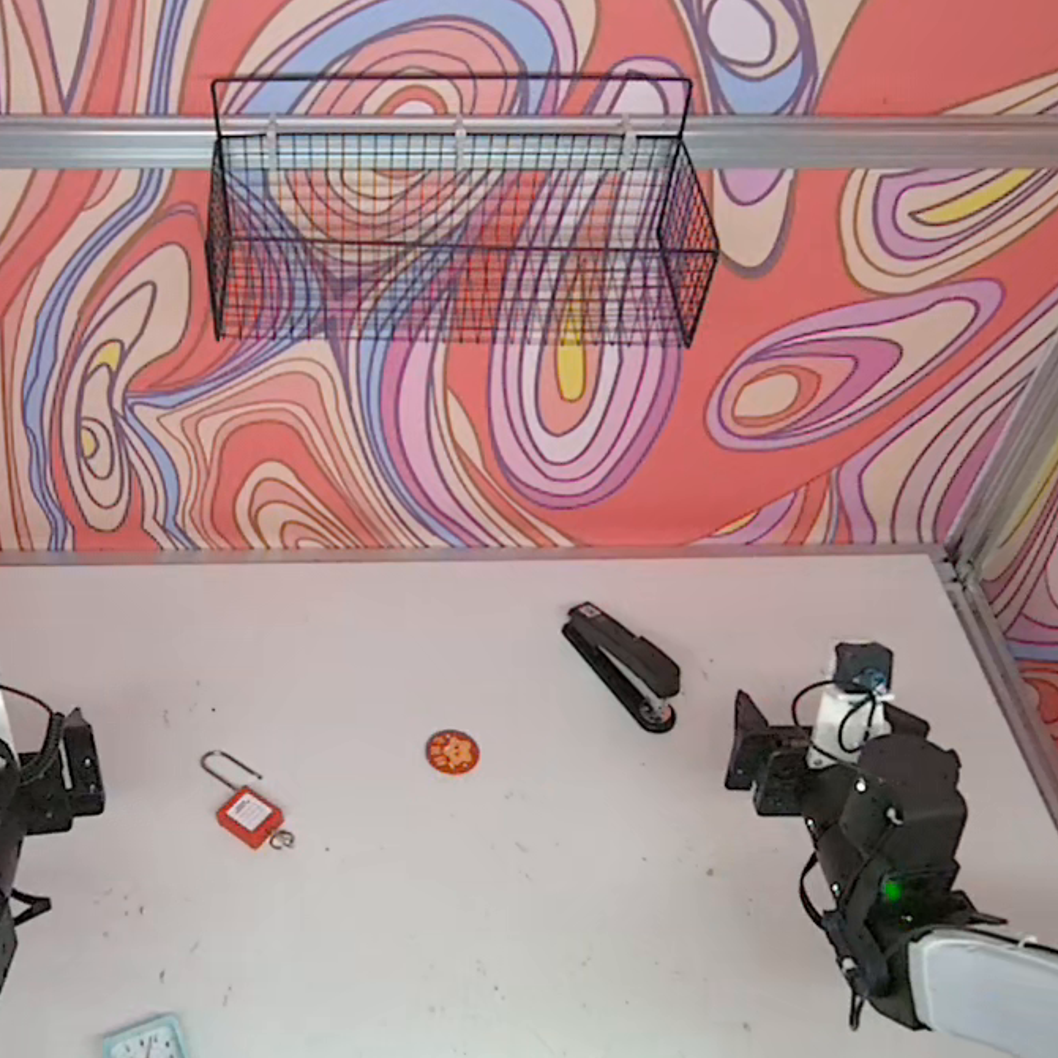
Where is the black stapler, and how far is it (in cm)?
(645, 678), 108.3 cm
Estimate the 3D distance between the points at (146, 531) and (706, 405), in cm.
59.9
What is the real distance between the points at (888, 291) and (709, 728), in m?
0.435
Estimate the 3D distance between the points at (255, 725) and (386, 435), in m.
0.324
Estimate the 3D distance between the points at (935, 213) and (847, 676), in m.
0.496
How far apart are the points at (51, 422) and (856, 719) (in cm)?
79.3
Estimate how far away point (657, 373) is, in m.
1.132
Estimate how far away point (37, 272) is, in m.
1.035
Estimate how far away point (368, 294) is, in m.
1.068
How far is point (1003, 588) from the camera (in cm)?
124.6
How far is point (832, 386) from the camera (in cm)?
114.2
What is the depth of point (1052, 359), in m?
1.107
